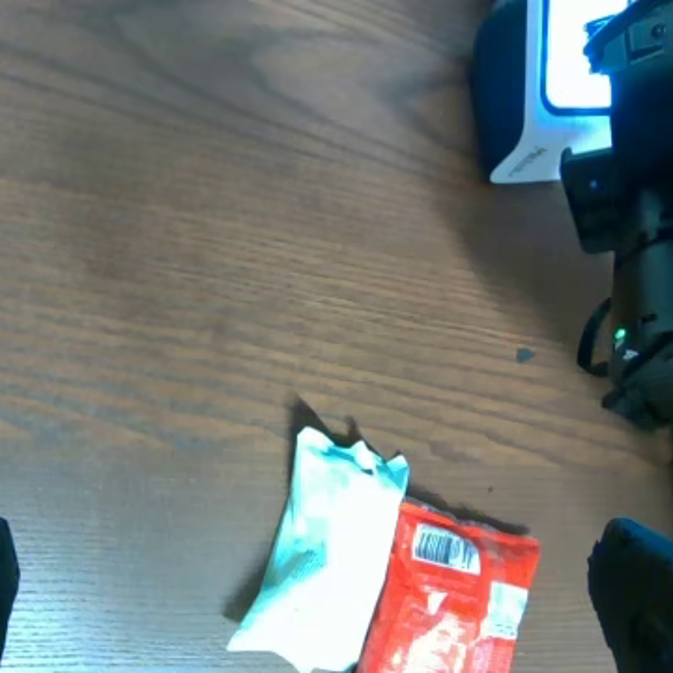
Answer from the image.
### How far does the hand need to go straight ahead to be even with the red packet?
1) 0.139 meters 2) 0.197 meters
2

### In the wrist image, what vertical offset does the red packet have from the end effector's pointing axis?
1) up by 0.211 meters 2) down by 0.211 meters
2

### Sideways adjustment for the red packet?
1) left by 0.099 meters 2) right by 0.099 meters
2

